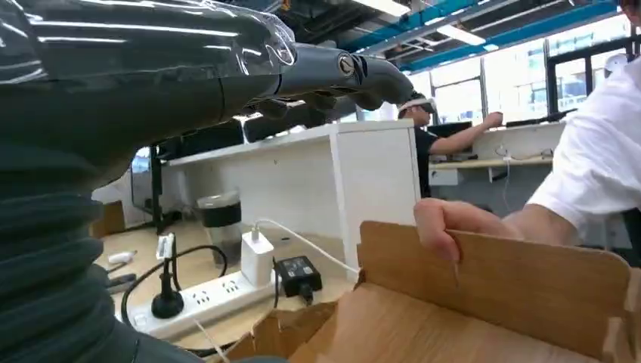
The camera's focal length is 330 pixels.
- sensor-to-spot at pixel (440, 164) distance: 213.2 centimetres
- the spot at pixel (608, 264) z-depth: 16.1 centimetres
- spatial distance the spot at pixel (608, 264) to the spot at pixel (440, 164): 207.0 centimetres
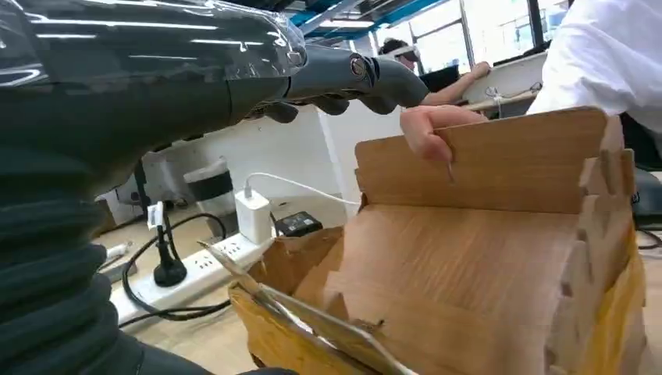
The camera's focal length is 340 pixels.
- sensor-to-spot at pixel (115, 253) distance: 76.6 centimetres
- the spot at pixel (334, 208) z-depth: 63.3 centimetres
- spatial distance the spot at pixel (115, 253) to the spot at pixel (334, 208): 53.7 centimetres
